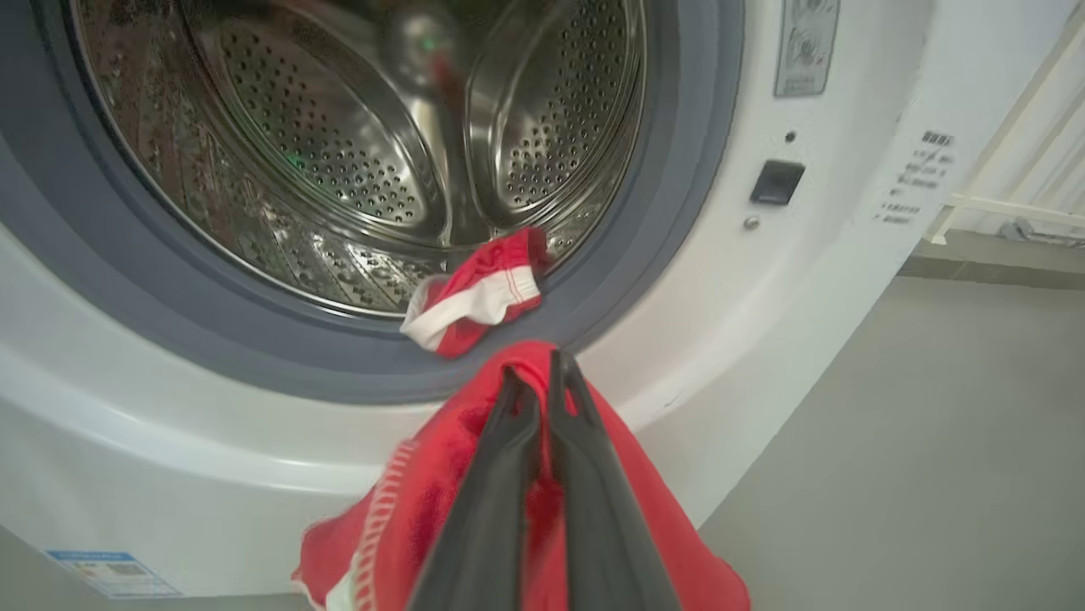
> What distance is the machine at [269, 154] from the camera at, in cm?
50.3
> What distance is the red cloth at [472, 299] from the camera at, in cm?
26.7
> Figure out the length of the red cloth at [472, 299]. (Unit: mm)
112
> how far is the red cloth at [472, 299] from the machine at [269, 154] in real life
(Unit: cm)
42.7
